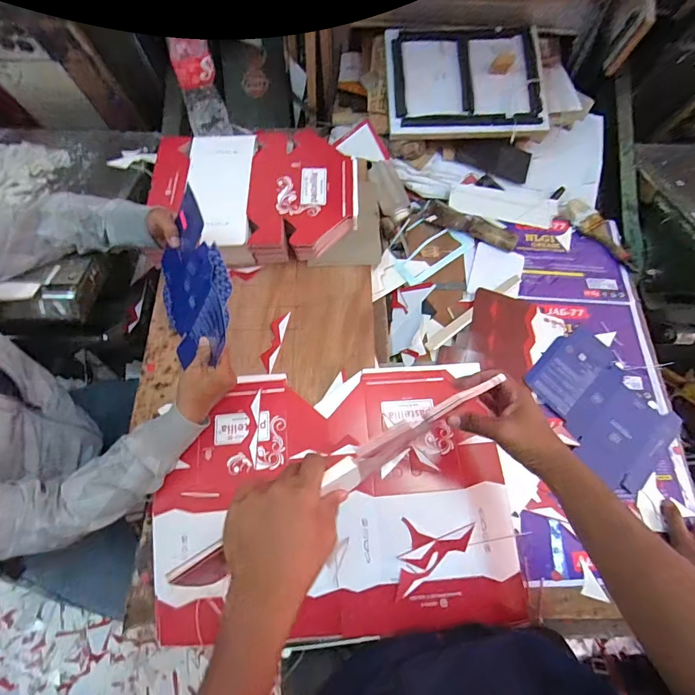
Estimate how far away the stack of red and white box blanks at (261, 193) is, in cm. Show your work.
Endpoints: (147, 203), (357, 191)
Physical size ≈ 41.7 cm
Size in the image = sqrt((357 - 147)^2 + (203 - 191)^2) = 210 px
Focal length ≈ 400 px
Depth = focal length * physical size / size in the image = 400 * 41.7 / 210 = 79.4 cm
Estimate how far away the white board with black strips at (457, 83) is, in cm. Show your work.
Endpoints: (386, 84), (544, 85)
Physical size ≈ 34.0 cm
Size in the image = sqrt((544 - 386)^2 + (85 - 84)^2) = 158 px
Depth = focal length * physical size / size in the image = 400 * 34.0 / 158 = 86.1 cm
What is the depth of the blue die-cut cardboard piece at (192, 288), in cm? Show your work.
Endpoints: (187, 186), (195, 358)
Physical size ≈ 26.2 cm
Size in the image = sqrt((195 - 187)^2 + (358 - 186)^2) = 172 px
Depth = focal length * physical size / size in the image = 400 * 26.2 / 172 = 60.9 cm
